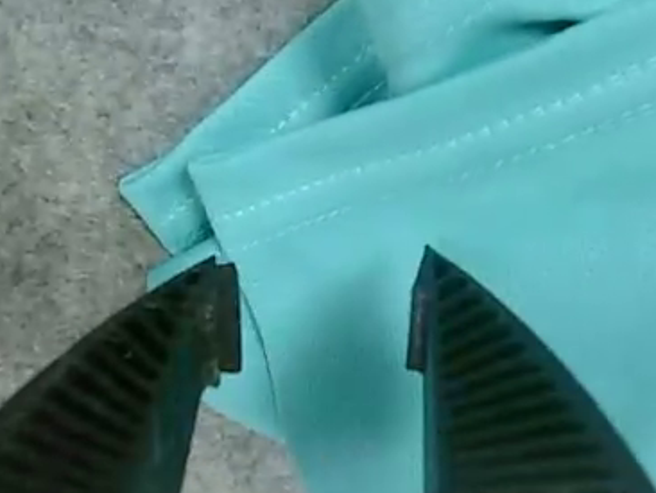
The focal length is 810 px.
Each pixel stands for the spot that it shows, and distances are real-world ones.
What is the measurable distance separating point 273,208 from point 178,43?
0.110 ft

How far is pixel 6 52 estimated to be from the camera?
0.447 feet

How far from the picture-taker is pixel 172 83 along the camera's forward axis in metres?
0.142

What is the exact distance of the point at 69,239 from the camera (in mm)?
154

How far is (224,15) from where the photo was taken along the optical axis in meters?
0.137

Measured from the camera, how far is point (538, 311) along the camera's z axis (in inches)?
5.71

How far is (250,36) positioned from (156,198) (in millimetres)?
35

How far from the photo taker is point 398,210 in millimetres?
138

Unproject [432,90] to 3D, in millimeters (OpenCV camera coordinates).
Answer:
(16, -24, 125)

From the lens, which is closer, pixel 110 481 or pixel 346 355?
pixel 110 481

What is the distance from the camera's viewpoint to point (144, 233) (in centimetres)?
15.5

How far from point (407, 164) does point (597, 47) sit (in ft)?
0.111

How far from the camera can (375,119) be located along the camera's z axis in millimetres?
129

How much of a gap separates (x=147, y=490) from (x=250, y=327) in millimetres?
59

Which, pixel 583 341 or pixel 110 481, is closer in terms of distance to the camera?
pixel 110 481

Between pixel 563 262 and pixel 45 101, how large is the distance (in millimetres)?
94

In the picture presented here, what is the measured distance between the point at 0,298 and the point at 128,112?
4.7cm

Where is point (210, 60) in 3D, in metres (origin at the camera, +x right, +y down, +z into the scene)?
(-0.021, -0.033, 0.140)

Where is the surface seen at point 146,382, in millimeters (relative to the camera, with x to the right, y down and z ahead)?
(-23, 17, 103)

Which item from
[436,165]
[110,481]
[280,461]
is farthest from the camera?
[280,461]

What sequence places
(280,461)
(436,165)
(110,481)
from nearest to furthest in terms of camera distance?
1. (110,481)
2. (436,165)
3. (280,461)

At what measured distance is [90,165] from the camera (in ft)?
0.484

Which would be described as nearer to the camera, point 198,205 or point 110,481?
point 110,481
